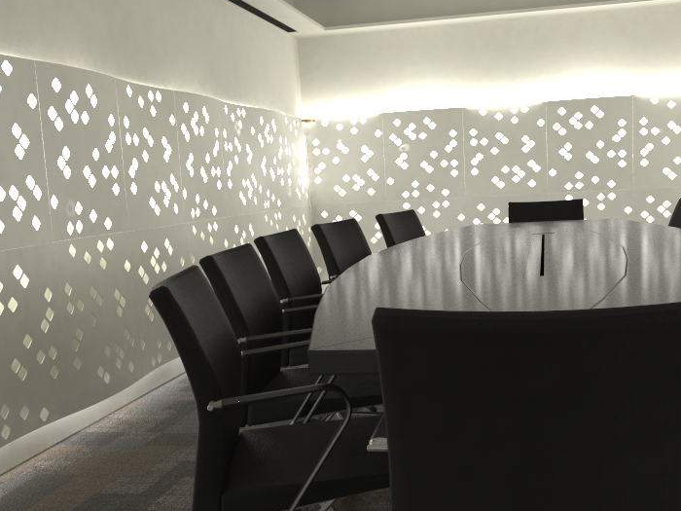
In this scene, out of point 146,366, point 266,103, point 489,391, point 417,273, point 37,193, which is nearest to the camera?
point 489,391

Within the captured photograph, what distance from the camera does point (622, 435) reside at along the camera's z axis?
3.58ft

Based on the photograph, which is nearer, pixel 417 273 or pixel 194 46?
pixel 417 273

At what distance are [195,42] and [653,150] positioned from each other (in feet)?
10.8

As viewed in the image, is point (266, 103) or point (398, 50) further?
point (398, 50)

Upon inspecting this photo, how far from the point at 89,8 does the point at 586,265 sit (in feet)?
7.85

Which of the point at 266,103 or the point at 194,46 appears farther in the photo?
the point at 266,103

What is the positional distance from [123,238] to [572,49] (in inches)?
153

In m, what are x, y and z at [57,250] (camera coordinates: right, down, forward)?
(-1.05, -0.02, 3.24)

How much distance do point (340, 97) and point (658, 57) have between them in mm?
2317

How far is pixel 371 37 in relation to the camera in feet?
21.6

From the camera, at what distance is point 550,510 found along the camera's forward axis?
1.12 m

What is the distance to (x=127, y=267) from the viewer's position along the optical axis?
389cm

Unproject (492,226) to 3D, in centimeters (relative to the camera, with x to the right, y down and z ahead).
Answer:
(77, -15, 437)

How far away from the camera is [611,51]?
6195 mm

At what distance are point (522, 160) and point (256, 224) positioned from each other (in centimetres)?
210

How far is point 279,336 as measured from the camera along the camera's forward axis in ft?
6.99

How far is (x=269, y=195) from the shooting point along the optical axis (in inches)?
227

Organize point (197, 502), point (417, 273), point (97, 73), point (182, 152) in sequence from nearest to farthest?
point (197, 502)
point (417, 273)
point (97, 73)
point (182, 152)

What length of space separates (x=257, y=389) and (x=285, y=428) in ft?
1.36

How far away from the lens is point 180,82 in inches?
179

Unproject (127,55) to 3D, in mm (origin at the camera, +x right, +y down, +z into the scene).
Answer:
(-960, -899, 3984)

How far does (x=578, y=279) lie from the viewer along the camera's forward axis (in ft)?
6.79
